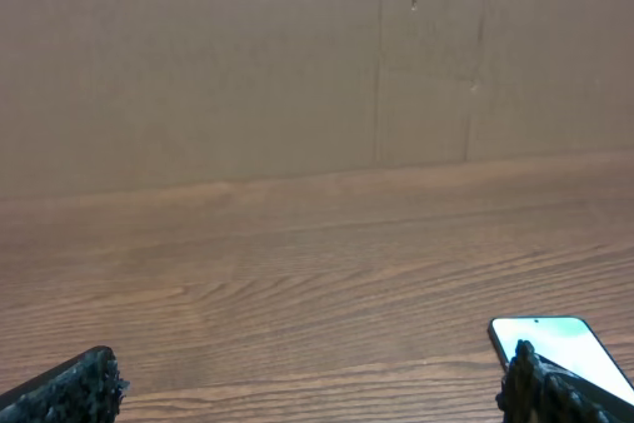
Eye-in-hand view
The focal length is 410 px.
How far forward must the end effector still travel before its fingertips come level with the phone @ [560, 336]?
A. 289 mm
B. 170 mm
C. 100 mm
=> B.
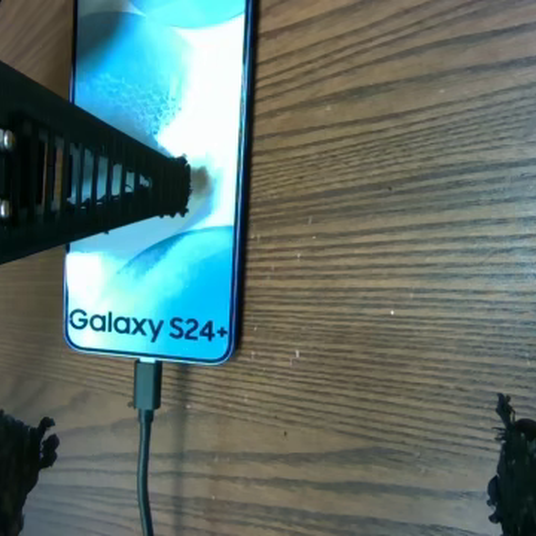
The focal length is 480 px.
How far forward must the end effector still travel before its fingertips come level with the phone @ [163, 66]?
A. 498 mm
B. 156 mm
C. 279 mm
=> B.
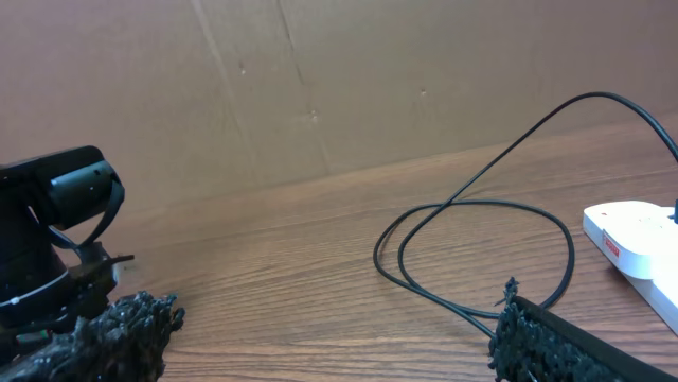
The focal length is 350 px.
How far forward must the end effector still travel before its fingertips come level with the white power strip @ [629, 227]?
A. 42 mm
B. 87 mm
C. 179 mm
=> C.
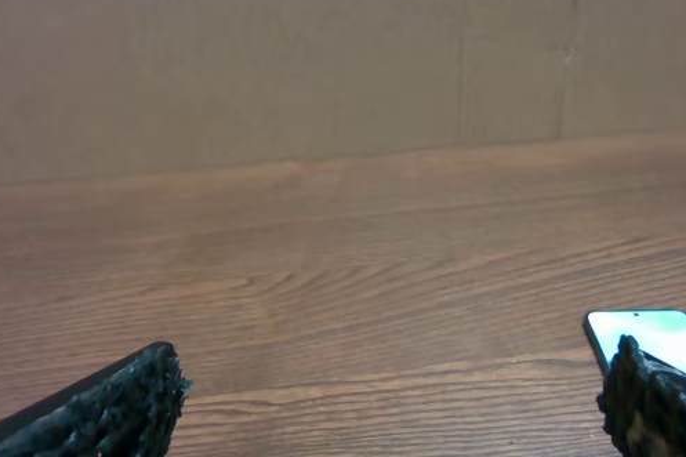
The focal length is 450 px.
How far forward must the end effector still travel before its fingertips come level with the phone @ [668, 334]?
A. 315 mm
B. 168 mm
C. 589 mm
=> B.
